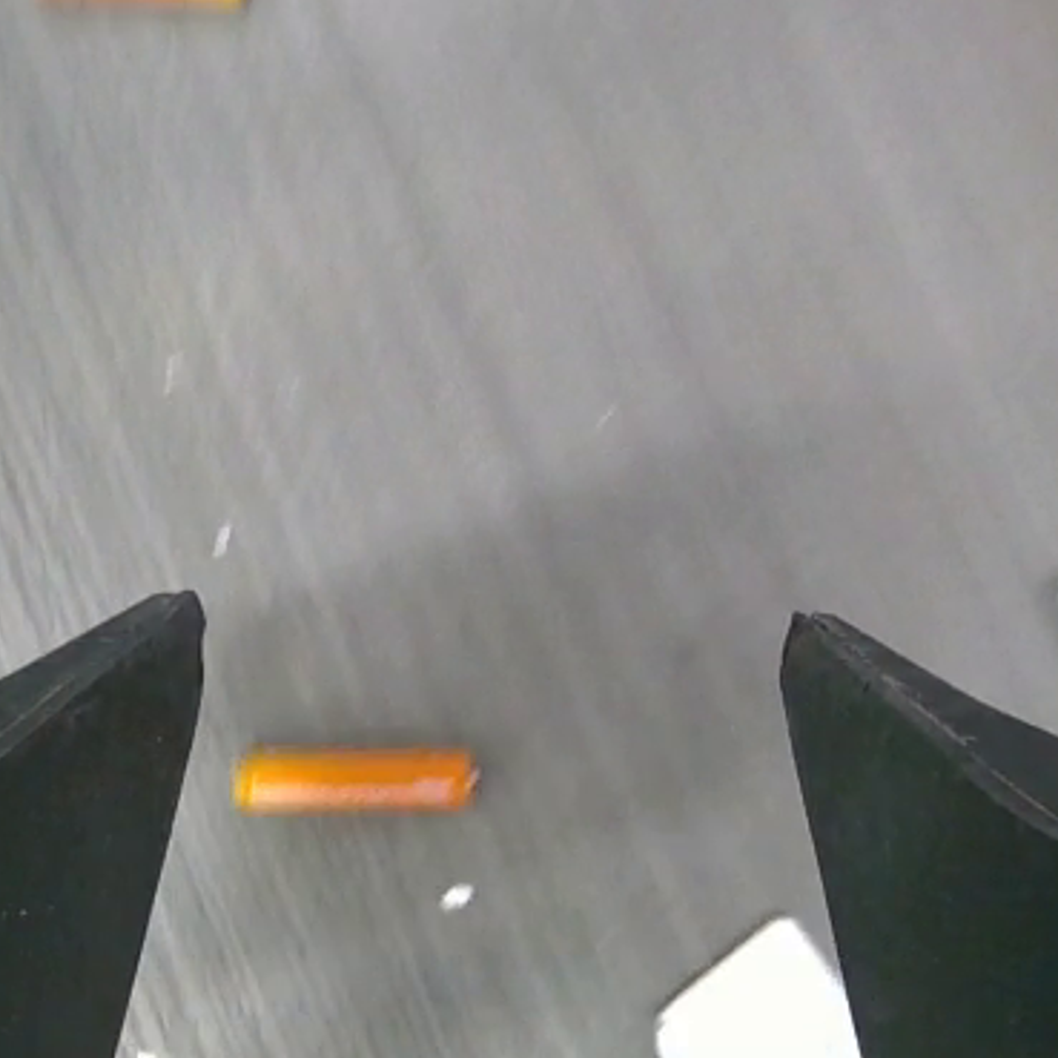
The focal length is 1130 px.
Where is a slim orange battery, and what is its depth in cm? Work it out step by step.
Position in the image: (279, 781)
Edge pixels: (236, 781), (477, 781)
Size in the image = 477 - 236 = 241 px
Physical size: about 4.3 cm
Distance = focal length * physical size / size in the image = 1130 * 4.3 / 241 = 20.2 cm
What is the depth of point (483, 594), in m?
0.216
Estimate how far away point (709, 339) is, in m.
0.227
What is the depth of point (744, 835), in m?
0.214
